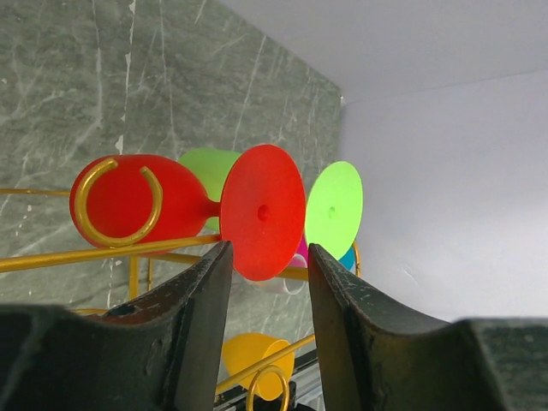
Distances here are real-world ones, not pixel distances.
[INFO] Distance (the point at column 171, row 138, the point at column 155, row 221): 16.4 inches
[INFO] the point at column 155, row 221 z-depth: 5.4 inches
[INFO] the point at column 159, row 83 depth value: 19.7 inches
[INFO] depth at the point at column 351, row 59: 29.2 inches
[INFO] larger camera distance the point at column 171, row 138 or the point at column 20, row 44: The point at column 171, row 138
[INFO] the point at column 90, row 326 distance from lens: 1.5 inches
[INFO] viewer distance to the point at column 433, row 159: 31.8 inches
